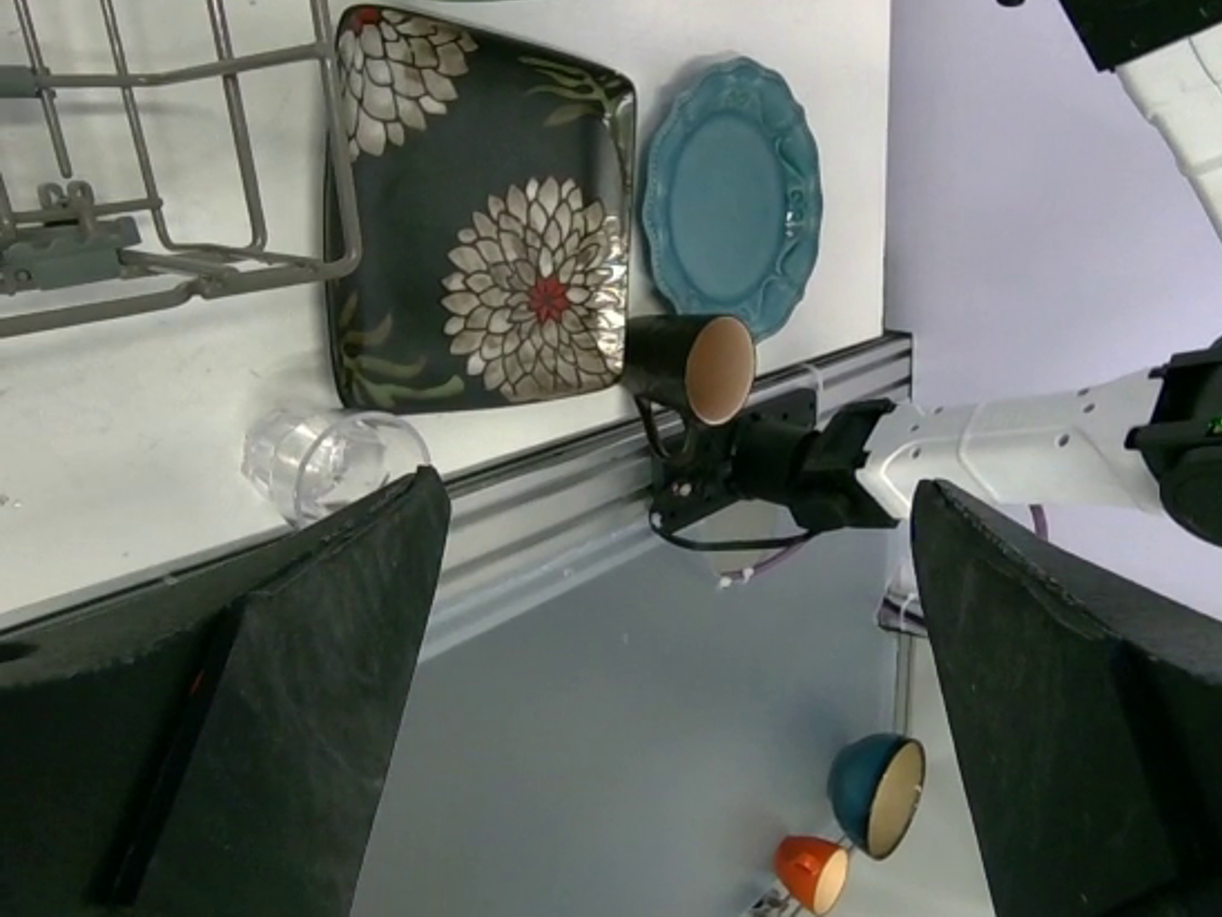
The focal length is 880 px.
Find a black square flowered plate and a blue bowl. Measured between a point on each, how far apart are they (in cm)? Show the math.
Black square flowered plate: at (493, 141), depth ≈ 47.3 cm
Blue bowl: at (879, 773), depth ≈ 85.5 cm
Offset in the image plane ≈ 58.6 cm
Depth offset = 85.5 - 47.3 = 38.2 cm
Straight-line distance = √(offset in the image plane² + depth offset²) = √(58.6² + 38.2²) = 70.0 cm
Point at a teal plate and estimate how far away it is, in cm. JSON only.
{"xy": [730, 179], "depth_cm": 63.3}
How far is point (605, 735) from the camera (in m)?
0.622
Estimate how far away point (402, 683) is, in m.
0.131
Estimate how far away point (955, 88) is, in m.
0.809
